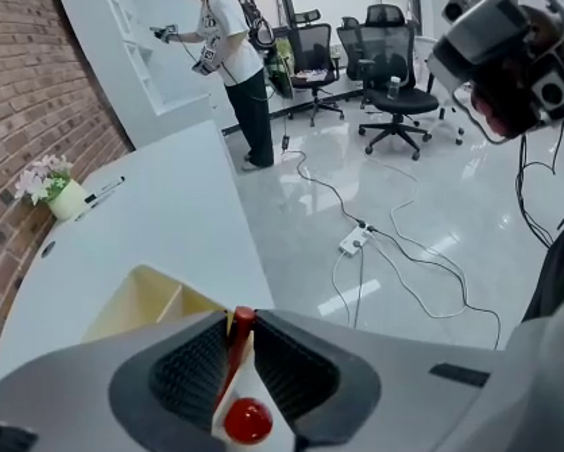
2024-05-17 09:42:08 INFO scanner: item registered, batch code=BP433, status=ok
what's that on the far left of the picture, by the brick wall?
it's a light-coloured pot with pink and white flowers in it.
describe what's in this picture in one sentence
a gripper holds a red object over a white table in an office with a brick wall, black chairs, cables on a shiny floor and a person standing in the background.
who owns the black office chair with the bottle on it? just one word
unknown
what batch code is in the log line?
the batch code is BP433.
What depth does the camera see pixel (297, 169) at, in millimeters?
Maybe 1630 mm.
Of the small flower pot at (64, 197) and pixel (347, 167), which is a longer way from the camera?
That's pixel (347, 167).
Camera-to-pixel (258, 205) range, in millimeters?
1414 mm from the camera.
